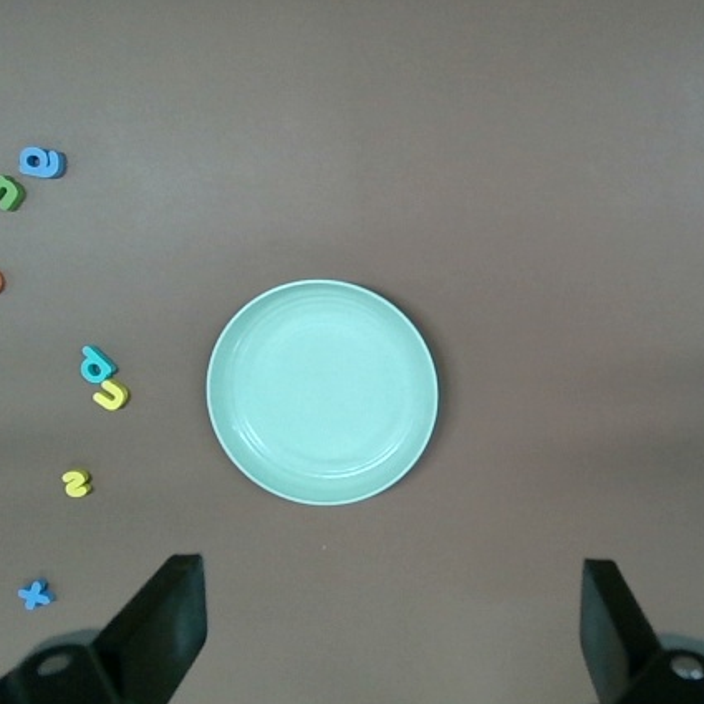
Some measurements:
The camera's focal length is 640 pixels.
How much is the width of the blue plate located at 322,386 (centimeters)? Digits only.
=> 19.8
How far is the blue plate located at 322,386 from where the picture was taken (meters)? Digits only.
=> 0.569
